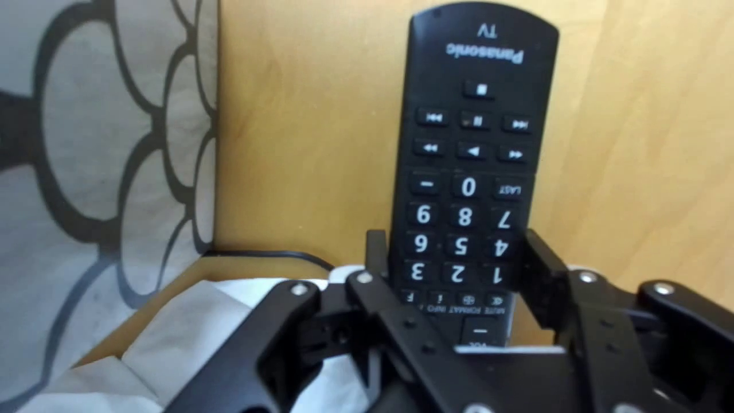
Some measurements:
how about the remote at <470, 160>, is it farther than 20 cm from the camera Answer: No.
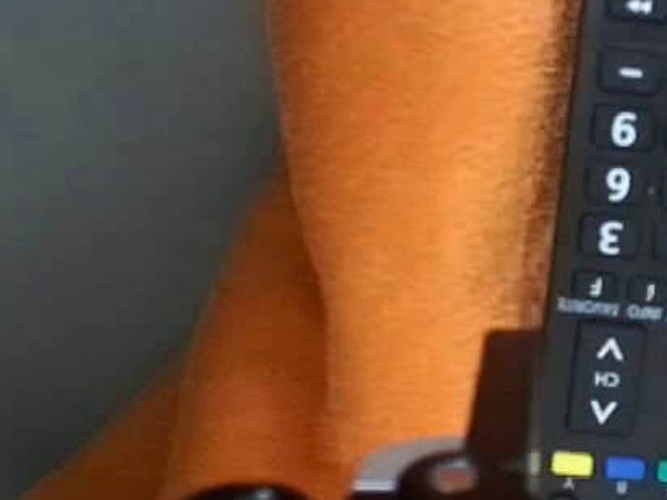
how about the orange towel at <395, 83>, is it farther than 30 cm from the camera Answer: No.
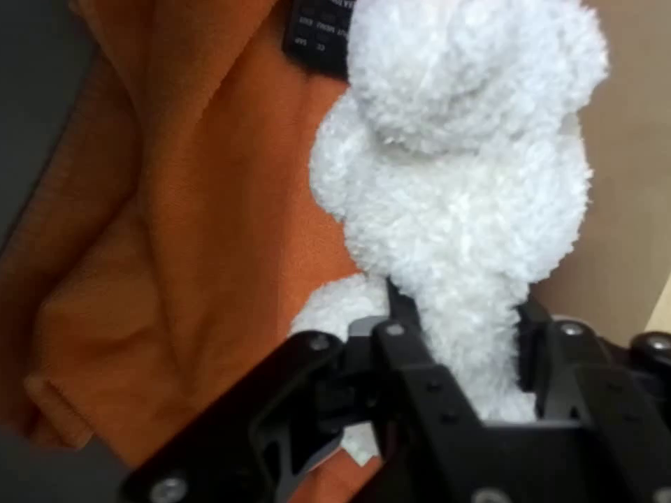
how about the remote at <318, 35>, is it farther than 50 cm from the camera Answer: No.
